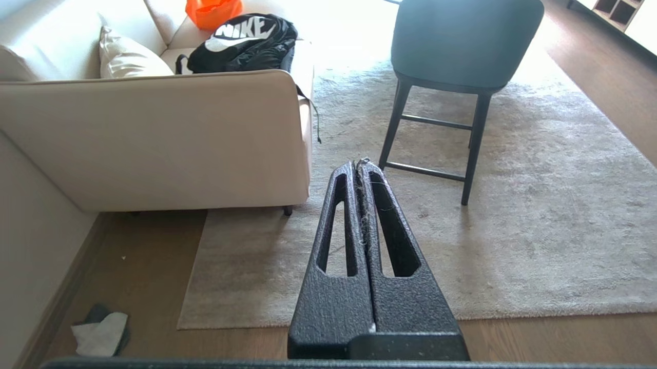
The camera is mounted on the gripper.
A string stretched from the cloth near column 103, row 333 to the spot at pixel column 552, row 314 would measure 1424 millimeters.
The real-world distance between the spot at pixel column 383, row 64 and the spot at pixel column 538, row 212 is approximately 1251 millimeters.
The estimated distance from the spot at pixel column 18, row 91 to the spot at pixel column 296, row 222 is 892 millimeters.
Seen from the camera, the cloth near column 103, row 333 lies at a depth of 1034 millimeters.
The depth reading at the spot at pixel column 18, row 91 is 826 millimeters.
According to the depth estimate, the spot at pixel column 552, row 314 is 1046 millimeters from the camera.
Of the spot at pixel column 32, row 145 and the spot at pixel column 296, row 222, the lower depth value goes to the spot at pixel column 32, row 145.
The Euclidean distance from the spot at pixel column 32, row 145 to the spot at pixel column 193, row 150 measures 460 millimeters.
